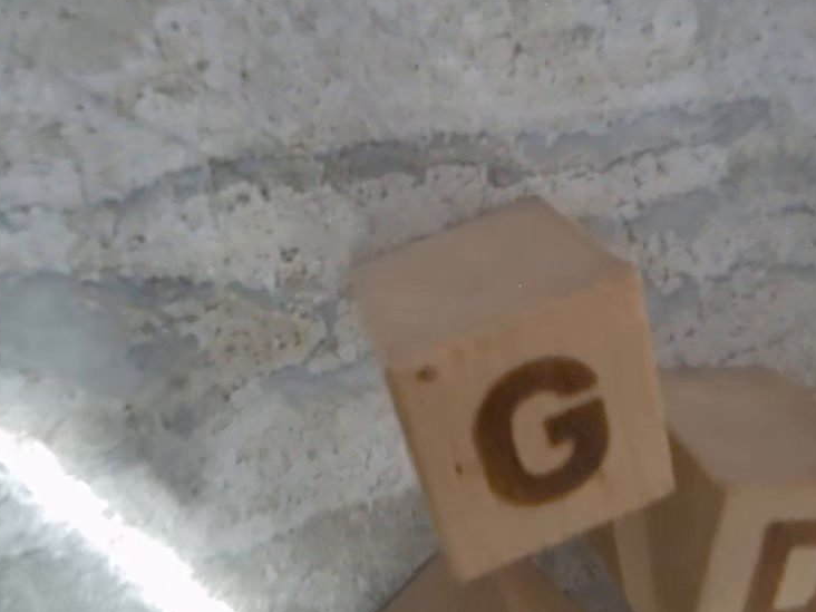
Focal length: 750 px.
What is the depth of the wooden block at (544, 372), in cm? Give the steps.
True size ≈ 2.9 cm
Edges: (401, 423), (649, 336)
Size in pixels = √((649 − 401)² + (423 − 336)²) = 263 px
Depth = focal length × true size / size in pixels = 750 × 2.9 / 263 = 8.3 cm
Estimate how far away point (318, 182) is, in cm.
10.0
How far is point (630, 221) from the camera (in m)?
0.113
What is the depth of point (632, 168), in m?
0.109
